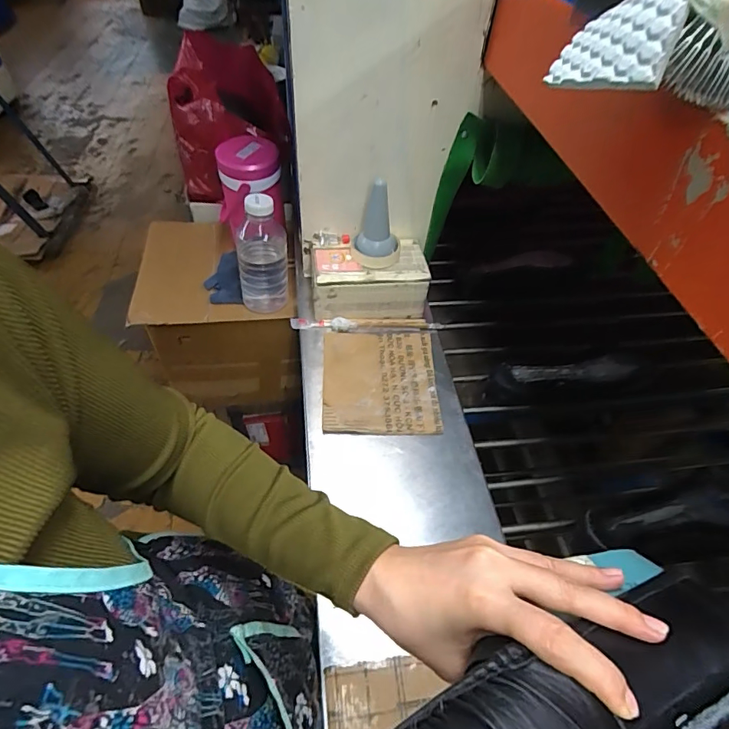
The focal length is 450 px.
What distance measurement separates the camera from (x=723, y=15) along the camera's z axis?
0.792 ft

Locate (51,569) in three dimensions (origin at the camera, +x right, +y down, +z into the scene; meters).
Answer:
(-0.112, 0.073, 0.164)

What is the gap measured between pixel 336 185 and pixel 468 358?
39.3 cm

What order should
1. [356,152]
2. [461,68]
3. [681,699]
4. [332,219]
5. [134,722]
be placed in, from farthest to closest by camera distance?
[332,219] > [356,152] > [461,68] > [681,699] > [134,722]

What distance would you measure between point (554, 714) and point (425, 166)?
709 mm

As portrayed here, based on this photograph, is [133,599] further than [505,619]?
No

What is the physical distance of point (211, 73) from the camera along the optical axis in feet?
3.435

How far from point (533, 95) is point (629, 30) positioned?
0.490 metres

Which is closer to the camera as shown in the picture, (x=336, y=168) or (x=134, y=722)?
(x=134, y=722)

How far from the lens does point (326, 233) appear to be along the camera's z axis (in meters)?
0.797

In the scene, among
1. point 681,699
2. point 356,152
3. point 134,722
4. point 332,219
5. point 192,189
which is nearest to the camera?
point 134,722

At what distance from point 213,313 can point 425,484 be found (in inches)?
22.17

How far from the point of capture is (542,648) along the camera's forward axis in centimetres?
21.2

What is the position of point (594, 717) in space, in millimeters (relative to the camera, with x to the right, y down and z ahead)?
(101, 154, 202)

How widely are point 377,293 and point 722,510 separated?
0.570 meters

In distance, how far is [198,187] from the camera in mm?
1085

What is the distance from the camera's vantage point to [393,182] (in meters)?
0.749

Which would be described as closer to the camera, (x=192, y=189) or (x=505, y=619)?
(x=505, y=619)

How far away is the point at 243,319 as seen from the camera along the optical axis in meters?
0.905

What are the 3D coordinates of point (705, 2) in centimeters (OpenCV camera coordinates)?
(18.8, -20.0, 24.3)

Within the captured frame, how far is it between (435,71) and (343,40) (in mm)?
142

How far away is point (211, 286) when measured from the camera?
0.964 metres

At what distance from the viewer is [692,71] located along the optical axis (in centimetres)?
25.8
